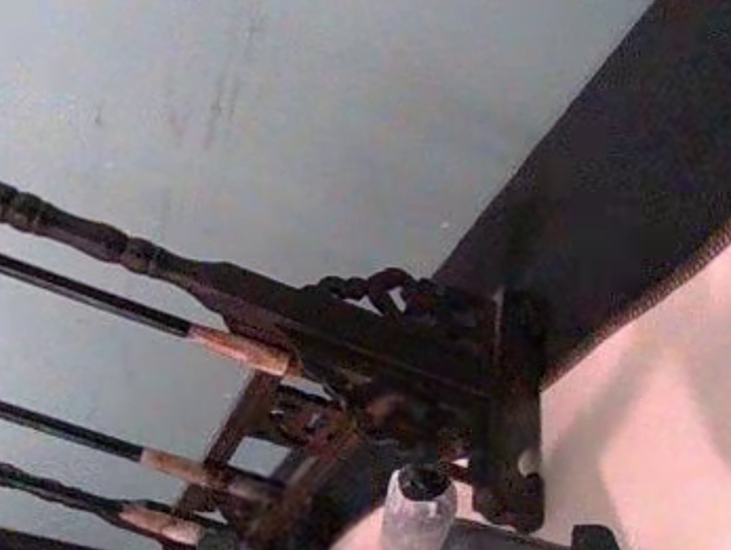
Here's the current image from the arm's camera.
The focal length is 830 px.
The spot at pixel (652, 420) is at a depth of 10 inches.
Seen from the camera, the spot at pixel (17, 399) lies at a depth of 31 inches.
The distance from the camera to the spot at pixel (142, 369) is 28 inches.
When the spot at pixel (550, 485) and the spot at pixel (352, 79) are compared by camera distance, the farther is the spot at pixel (352, 79).
